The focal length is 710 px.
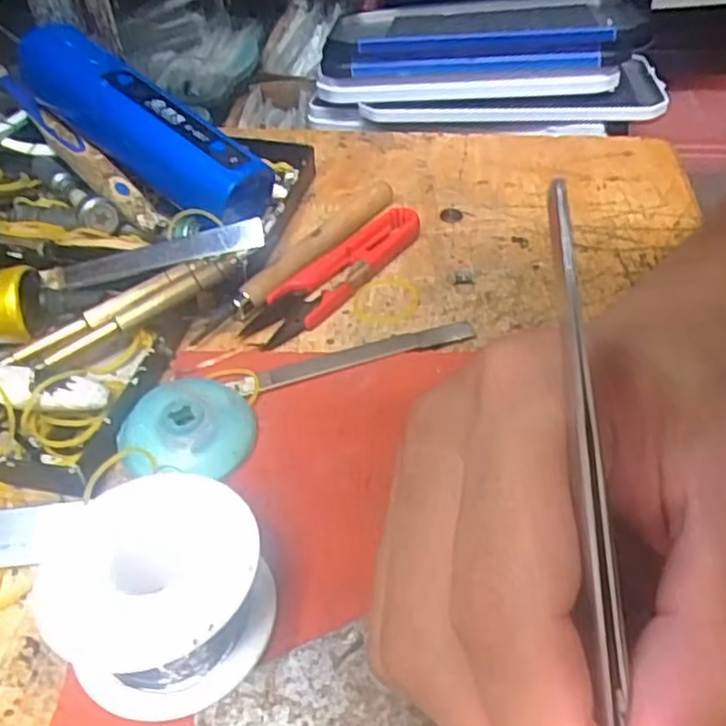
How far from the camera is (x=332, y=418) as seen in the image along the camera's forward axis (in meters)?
0.245

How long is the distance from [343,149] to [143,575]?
0.893 feet

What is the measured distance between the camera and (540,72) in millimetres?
392

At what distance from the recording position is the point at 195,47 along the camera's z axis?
67.5 cm

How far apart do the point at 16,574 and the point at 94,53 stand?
23.4cm

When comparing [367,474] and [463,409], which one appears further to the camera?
[367,474]

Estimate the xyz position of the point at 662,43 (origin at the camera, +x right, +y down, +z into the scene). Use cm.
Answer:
(19.1, -20.3, 44.9)

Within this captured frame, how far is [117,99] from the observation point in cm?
31.0

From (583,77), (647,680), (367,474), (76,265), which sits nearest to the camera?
(647,680)

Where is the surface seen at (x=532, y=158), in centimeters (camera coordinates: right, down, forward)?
(8.9, -10.8, 37.2)

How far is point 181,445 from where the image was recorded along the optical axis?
0.226 meters

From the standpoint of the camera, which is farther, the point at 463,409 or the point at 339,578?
the point at 339,578

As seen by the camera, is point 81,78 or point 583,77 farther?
point 583,77

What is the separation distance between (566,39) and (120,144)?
0.779ft

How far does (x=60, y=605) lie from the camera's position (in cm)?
16.9

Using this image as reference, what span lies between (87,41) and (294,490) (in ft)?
0.797

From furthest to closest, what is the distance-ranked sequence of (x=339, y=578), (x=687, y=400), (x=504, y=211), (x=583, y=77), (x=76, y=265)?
(x=583, y=77)
(x=504, y=211)
(x=76, y=265)
(x=339, y=578)
(x=687, y=400)

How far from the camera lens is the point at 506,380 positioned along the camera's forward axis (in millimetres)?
135

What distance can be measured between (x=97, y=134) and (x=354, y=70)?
0.152 meters

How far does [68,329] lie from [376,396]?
11.7 cm

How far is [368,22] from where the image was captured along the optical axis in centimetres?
45.1

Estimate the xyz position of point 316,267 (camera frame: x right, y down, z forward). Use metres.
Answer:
(-0.020, -0.041, 0.302)

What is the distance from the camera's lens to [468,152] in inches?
14.86
